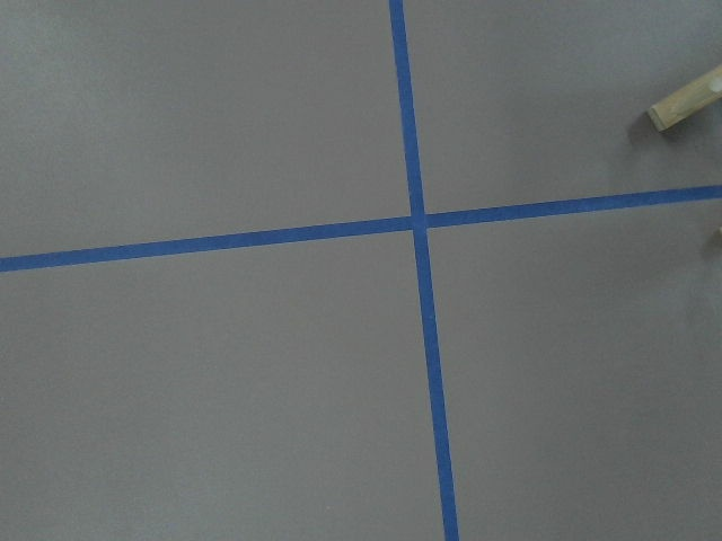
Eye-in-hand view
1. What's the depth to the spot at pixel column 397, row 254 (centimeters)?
37.8
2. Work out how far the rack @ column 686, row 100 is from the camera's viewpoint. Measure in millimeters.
351
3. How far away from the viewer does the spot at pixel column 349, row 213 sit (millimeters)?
379
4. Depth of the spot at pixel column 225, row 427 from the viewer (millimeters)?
375
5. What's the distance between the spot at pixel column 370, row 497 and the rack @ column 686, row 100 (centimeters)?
34.8
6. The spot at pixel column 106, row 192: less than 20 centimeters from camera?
No
